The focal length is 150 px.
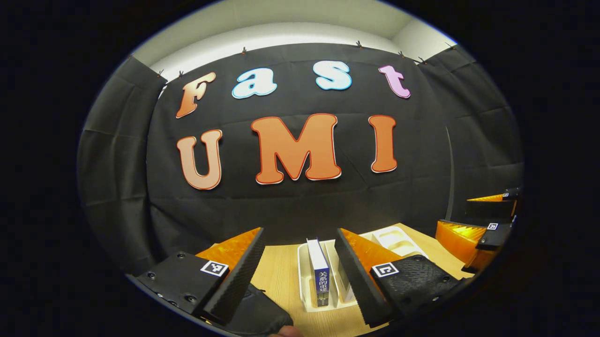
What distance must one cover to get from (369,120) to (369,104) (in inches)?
4.08

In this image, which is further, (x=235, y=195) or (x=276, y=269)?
(x=235, y=195)

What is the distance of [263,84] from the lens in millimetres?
616

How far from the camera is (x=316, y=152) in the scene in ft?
2.085

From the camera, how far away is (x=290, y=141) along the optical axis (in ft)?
2.072

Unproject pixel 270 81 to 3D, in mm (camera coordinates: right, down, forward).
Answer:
(-142, -514, 616)

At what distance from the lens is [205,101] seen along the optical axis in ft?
2.043

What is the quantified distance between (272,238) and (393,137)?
2.818 ft

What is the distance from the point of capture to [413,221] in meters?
0.684

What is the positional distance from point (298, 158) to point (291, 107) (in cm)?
27.1

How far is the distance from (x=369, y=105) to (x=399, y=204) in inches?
24.21

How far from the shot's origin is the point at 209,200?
67.3cm

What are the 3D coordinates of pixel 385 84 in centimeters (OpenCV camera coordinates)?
(49.2, -56.2, 61.0)

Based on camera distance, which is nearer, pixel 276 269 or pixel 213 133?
pixel 276 269

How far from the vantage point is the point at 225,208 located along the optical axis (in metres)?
0.677

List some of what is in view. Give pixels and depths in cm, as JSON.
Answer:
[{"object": "blue-spined book", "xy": [319, 271], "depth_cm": 22.9}]

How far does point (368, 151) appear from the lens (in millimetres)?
638
